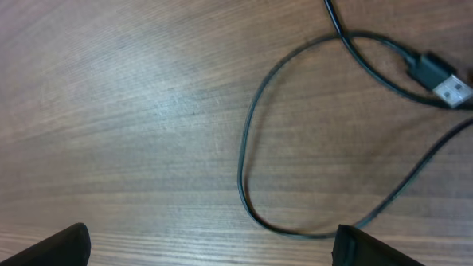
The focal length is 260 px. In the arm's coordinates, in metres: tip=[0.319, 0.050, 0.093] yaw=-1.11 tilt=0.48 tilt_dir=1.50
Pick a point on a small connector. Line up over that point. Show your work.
Small connector: at (431, 71)
Spot straight below the gripper: (274, 165)
Offset right in the image ≈ 0.082 m
Offset up in the image ≈ 0.063 m
Image right, in the arm's axes = (cos(yaw), sin(yaw)) = (cos(-1.11), sin(-1.11)) = (0.445, -0.896)
Image up, in the arm's axes = (-sin(yaw), cos(yaw)) = (0.896, 0.445)
Move = offset right × image right + offset up × image up = 0.082 × (0.445, -0.896) + 0.063 × (0.896, 0.445) = (0.093, -0.045) m
New position = tip + move = (0.319, 0.050) + (0.093, -0.045) = (0.412, 0.005) m
Length of the move = √(0.093² + (-0.045)²) = 0.103 m
Lined up before the move (within 0.02 m)? 0.103 ≥ 0.02, so no
